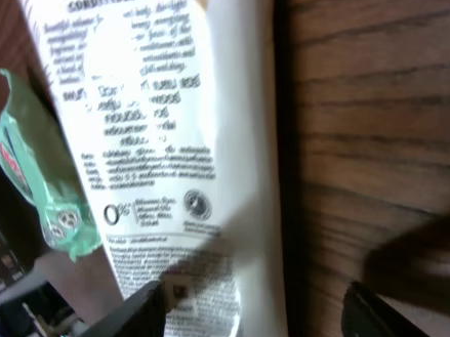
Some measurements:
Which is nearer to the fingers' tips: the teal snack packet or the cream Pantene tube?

the cream Pantene tube

